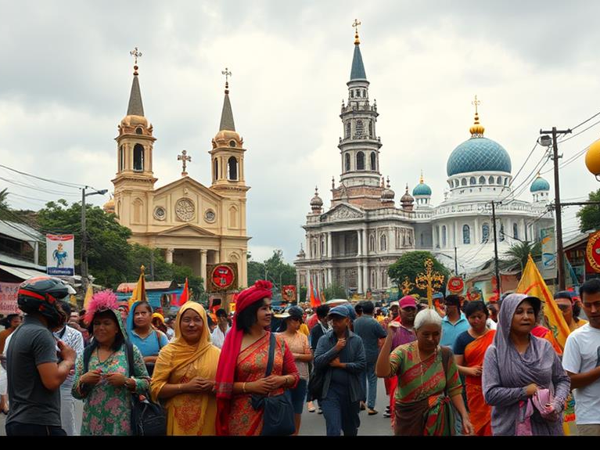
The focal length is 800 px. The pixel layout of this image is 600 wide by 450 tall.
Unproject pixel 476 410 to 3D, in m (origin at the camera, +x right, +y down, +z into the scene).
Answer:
(1.33, 1.39, 6.00)

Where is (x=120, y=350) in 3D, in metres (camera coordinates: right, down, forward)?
(-1.10, 0.77, 4.96)

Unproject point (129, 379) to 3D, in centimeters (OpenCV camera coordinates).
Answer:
(-102, 92, 481)

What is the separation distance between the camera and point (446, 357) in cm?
536

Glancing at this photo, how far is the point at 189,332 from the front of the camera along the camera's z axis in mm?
5001

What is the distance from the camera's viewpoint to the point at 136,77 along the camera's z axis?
78.7 m

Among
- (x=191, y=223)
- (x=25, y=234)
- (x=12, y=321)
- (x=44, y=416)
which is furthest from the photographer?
(x=191, y=223)

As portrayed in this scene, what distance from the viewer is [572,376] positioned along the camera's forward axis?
16.9 feet

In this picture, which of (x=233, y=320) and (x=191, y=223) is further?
(x=191, y=223)

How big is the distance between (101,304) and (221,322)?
569 centimetres

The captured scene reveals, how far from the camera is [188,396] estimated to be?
495cm

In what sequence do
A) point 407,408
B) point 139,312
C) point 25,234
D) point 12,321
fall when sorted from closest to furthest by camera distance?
1. point 407,408
2. point 139,312
3. point 12,321
4. point 25,234

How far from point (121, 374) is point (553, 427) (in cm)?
256

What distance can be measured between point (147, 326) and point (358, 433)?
3.25m

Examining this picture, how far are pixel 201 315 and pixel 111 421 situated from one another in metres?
0.82

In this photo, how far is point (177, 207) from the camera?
79405mm

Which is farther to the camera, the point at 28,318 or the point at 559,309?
the point at 559,309

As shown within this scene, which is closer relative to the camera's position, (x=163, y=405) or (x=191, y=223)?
(x=163, y=405)

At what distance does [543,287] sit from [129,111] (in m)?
73.1

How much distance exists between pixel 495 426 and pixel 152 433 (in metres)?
2.04

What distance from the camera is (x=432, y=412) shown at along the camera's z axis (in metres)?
5.18

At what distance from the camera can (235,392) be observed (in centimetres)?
483

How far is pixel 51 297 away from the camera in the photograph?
14.8 ft
